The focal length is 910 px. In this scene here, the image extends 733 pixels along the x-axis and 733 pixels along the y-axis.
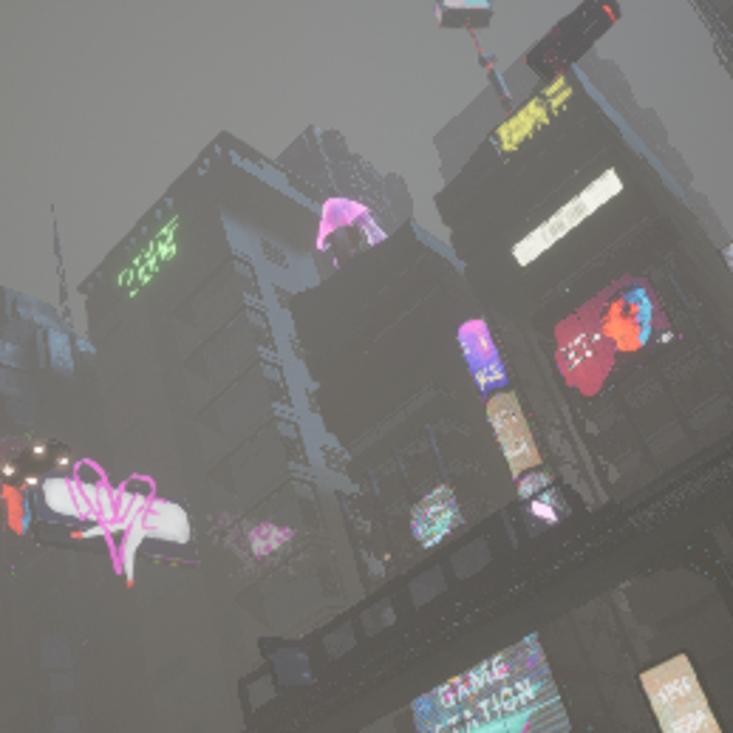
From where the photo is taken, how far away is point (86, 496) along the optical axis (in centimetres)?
7199

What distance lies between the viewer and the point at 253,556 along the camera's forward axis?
239 ft

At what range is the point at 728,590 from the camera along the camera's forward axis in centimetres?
3451

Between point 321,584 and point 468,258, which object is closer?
point 468,258

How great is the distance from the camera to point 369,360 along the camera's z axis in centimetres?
6309

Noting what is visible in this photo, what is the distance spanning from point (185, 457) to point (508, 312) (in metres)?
35.2

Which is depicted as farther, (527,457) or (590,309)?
(527,457)

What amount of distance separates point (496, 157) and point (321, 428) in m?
29.0

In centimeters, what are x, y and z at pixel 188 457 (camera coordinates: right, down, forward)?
(-1538, 845, 8170)

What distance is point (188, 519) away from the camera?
258 ft

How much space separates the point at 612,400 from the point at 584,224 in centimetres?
1185

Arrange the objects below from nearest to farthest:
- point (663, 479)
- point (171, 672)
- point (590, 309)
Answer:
point (663, 479) → point (590, 309) → point (171, 672)

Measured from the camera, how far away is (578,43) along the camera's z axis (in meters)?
42.4

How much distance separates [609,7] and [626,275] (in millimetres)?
13402

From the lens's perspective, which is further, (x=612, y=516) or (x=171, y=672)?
(x=171, y=672)

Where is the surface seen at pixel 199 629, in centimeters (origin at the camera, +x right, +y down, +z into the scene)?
(-1361, 2188, 7396)

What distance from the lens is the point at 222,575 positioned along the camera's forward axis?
7397 cm

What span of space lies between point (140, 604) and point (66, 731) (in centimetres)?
1257

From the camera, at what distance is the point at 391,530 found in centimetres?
5835

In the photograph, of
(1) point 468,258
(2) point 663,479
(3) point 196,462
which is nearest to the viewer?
(2) point 663,479

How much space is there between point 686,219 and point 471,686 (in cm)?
3468

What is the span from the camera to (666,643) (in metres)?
42.3

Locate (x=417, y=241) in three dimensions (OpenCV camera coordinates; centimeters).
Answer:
(369, -800, 6355)
